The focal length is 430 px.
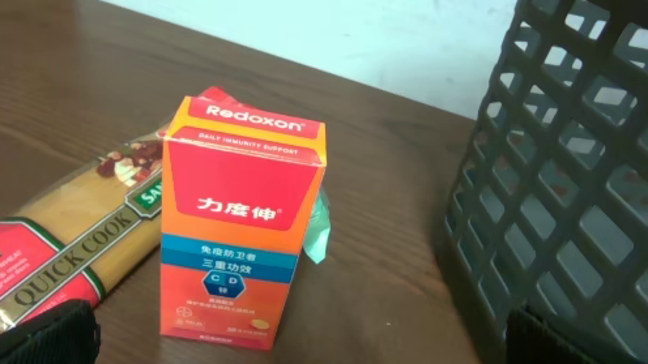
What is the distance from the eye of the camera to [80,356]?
0.287ft

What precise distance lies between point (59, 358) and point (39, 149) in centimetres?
34.3

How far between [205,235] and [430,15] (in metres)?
0.469

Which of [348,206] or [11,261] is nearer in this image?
[11,261]

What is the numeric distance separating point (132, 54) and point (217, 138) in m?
0.438

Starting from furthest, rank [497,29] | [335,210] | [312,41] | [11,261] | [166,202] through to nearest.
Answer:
1. [312,41]
2. [497,29]
3. [335,210]
4. [11,261]
5. [166,202]

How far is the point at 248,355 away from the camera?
0.257 meters

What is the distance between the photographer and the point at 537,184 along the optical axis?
0.242m

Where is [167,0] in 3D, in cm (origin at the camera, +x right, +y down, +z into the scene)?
(-23.8, -27.7, 62.7)

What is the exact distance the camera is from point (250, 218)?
0.638 ft

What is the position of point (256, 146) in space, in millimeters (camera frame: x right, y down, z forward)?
(-29, -15, 177)

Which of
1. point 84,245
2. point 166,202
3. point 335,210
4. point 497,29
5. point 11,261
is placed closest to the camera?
point 166,202

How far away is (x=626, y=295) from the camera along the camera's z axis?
189 mm

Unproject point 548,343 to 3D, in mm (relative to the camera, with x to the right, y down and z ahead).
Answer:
(42, 31, 82)

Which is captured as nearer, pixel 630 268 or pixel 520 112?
pixel 630 268

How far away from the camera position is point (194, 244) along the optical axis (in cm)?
20.4

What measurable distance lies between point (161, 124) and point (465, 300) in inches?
12.87

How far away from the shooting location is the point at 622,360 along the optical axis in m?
0.070

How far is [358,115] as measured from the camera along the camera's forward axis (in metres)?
0.540

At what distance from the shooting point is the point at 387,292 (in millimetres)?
323

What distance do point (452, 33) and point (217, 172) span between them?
1.559ft

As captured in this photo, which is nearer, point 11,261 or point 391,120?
point 11,261

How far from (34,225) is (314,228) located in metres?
0.186
